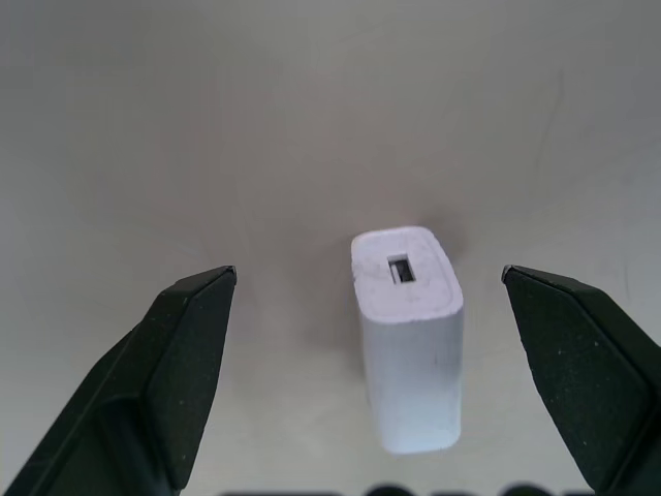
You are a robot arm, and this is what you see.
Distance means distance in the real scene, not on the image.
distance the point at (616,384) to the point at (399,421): 5.1 cm
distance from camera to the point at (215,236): 10.9 cm
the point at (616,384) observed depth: 6.4 cm
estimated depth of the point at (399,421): 10.0 cm
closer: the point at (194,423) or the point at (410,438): The point at (194,423)
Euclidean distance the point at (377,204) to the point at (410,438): 6.0 cm
